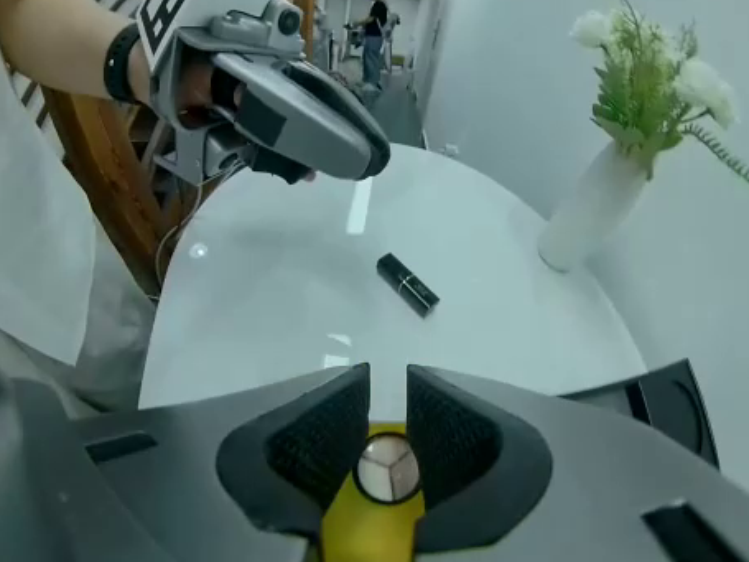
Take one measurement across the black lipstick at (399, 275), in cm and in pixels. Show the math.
Actual span: about 7.3 cm
Edges: (381, 257), (432, 309)
Span in the image = sqrt((432 - 381)^2 + (309 - 257)^2) = 73 px
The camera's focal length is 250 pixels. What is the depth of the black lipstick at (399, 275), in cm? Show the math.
Distance from the camera = focal length * actual span / span in the image = 250 * 7.3 / 73 = 25.0 cm
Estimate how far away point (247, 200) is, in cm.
31.4
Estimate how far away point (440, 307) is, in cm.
25.0
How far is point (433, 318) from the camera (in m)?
0.240
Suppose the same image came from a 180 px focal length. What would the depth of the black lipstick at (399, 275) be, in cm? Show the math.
Distance from the camera = focal length * actual span / span in the image = 180 * 7.3 / 73 = 18.0 cm
